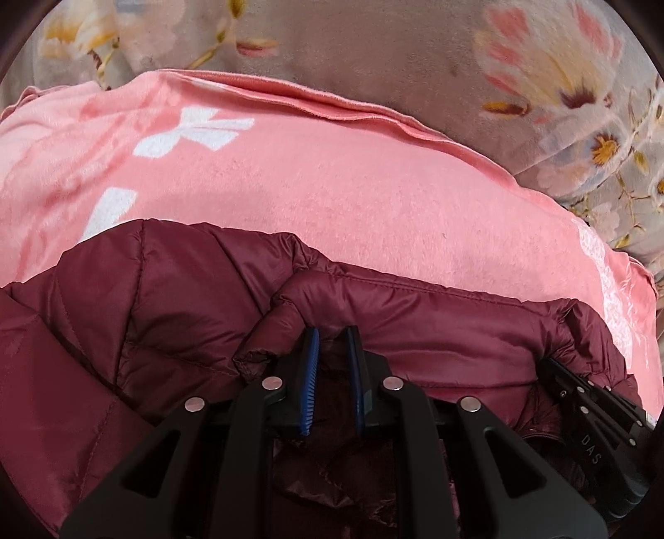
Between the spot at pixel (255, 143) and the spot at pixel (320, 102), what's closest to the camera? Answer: spot at pixel (255, 143)
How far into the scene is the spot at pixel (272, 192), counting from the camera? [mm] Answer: 160
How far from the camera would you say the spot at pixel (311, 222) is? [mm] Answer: 154
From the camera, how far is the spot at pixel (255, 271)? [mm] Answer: 118
